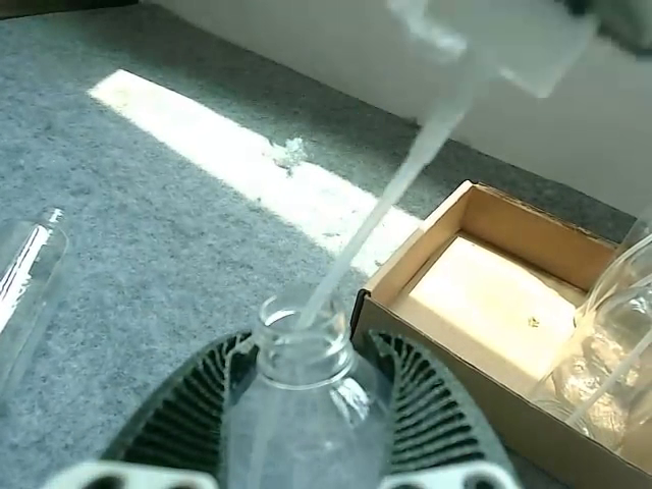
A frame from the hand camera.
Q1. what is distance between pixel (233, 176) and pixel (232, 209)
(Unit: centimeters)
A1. Looks like 4.3cm.

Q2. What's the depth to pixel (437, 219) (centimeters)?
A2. I'd estimate 29.0cm.

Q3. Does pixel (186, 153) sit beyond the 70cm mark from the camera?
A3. No.

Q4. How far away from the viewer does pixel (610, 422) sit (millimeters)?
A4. Estimated at 239mm.

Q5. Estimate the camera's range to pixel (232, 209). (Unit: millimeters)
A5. Estimated at 331mm.

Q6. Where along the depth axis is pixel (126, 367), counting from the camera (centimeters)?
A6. Depth: 22.5cm.

